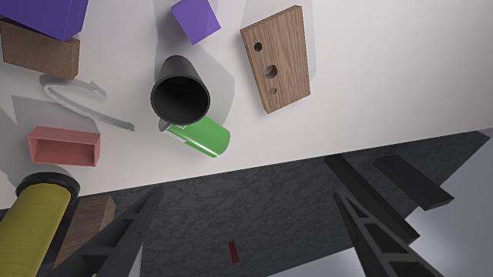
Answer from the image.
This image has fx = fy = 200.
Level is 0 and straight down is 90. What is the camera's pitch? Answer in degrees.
48

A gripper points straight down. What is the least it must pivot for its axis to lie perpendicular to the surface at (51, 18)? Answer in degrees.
0

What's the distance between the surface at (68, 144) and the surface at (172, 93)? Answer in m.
0.219

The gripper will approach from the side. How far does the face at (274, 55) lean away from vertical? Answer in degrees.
90

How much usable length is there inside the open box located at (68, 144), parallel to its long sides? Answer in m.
0.080

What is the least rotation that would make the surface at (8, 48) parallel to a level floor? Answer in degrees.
0

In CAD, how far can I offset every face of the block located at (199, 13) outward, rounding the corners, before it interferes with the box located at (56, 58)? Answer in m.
0.132

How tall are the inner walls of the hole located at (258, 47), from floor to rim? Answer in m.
0.016

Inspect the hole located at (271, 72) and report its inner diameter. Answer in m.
0.026

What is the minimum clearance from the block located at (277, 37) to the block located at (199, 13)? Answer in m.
0.041

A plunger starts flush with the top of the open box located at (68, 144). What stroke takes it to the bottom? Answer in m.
0.027

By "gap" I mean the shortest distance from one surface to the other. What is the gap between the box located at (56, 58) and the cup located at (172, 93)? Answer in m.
0.103

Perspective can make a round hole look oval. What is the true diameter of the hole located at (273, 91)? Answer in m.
0.016

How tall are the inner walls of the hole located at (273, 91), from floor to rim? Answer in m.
0.005

